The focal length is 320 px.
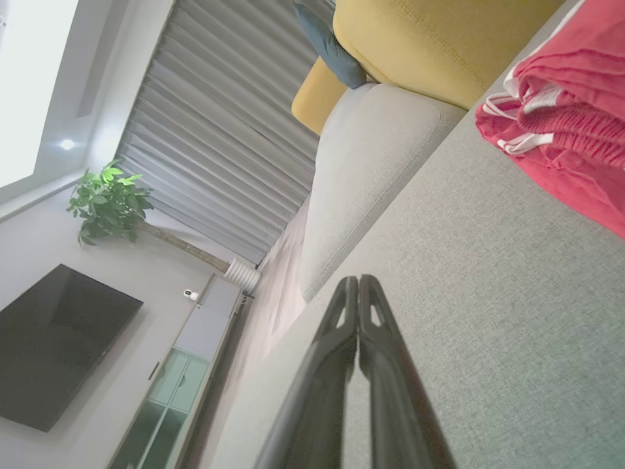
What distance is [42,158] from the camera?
3487 mm

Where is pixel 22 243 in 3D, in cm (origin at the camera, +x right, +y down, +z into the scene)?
(-246.3, 8.1, 298.6)

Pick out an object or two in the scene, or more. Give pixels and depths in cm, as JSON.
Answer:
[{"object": "television", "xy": [34, 346], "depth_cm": 232.7}, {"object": "plant", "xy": [108, 202], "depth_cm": 344.2}]

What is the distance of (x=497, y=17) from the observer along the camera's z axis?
1.488ft

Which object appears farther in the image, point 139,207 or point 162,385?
point 139,207

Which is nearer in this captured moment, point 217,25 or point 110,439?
point 110,439

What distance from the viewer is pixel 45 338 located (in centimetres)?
240.8

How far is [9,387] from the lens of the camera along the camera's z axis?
206.4 cm

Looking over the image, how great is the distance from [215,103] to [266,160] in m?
0.778

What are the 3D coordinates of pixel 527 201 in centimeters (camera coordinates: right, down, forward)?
(15.4, -2.5, 21.6)

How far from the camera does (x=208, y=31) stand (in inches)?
137.33

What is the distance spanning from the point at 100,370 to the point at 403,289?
290.2cm

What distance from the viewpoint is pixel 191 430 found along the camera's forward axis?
2.174 metres

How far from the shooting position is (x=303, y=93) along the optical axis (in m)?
2.842

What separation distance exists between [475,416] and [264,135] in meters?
3.945

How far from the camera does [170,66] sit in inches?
143.86

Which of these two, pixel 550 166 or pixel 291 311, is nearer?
pixel 550 166

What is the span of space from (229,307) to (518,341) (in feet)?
10.592
